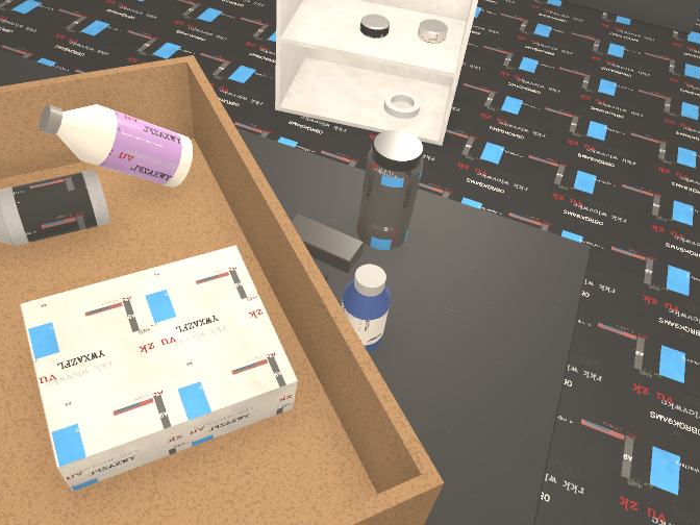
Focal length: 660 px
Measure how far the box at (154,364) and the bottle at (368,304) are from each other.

Approx. 8.0 inches.

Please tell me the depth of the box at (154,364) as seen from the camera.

Approx. 22.7 inches.

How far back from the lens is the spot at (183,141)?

Approx. 31.2 inches.

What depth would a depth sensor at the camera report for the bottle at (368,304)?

Approx. 25.0 inches.

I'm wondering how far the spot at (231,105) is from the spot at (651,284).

Approx. 51.9 inches.

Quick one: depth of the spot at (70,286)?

Approx. 27.8 inches.

